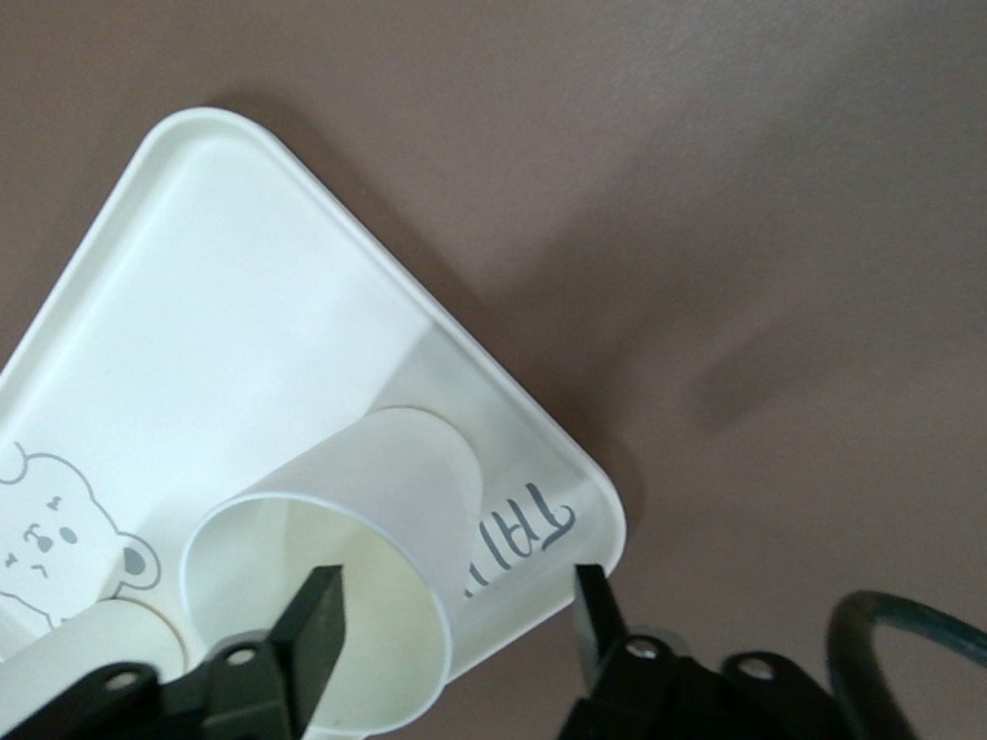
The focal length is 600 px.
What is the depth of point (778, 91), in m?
0.17
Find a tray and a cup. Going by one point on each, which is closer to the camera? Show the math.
Tray: at (227, 319), depth ≈ 22.7 cm
Cup: at (378, 501), depth ≈ 15.1 cm
Depths: 15.1 < 22.7
Answer: cup
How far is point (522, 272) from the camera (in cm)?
20.3
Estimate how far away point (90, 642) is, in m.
0.26
